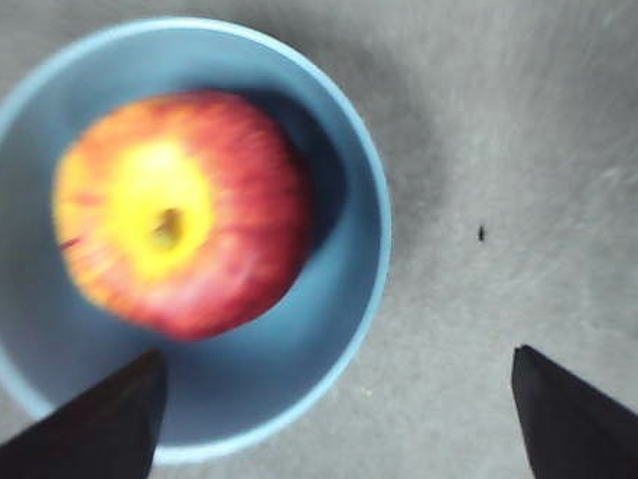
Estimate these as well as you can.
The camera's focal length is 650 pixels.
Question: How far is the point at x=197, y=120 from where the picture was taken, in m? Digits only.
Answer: 0.171

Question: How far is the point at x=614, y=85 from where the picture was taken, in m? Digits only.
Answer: 0.224

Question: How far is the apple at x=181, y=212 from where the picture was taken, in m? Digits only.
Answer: 0.172

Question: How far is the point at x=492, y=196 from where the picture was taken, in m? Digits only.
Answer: 0.227

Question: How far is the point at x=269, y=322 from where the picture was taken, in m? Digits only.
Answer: 0.218

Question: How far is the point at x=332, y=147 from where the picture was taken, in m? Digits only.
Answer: 0.200

